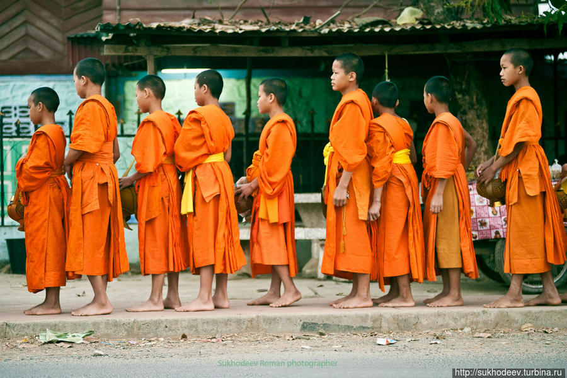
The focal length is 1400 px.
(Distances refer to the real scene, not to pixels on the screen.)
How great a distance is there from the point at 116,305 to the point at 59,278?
70.1 inches

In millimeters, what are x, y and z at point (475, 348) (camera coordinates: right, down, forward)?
(1304, 1080, 9500)

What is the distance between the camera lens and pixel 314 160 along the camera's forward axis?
20094 mm

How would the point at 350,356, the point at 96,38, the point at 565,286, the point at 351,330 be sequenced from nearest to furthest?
the point at 350,356 → the point at 351,330 → the point at 565,286 → the point at 96,38

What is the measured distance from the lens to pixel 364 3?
75.7 feet

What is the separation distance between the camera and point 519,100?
1130 cm

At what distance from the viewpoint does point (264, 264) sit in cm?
1165

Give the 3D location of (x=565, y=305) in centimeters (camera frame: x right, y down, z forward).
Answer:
(232, 96, 1152)

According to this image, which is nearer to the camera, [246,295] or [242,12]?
[246,295]

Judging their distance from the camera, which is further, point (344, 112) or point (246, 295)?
point (246, 295)

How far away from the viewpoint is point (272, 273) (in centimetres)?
1209

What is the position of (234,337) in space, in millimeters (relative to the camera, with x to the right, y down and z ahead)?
(-369, 1108, 10453)

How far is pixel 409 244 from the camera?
1148 cm

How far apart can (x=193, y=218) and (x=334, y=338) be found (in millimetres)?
1742

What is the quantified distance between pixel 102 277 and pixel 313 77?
466 inches

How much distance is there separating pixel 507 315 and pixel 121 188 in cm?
335

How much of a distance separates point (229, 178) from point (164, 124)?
71cm

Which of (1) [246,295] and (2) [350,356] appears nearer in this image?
(2) [350,356]

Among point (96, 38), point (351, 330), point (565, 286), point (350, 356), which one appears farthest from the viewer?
point (96, 38)

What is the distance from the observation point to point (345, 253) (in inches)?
449

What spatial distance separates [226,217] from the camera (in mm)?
11437

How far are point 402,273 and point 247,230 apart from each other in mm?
7562

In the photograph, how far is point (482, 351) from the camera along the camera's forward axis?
923 cm
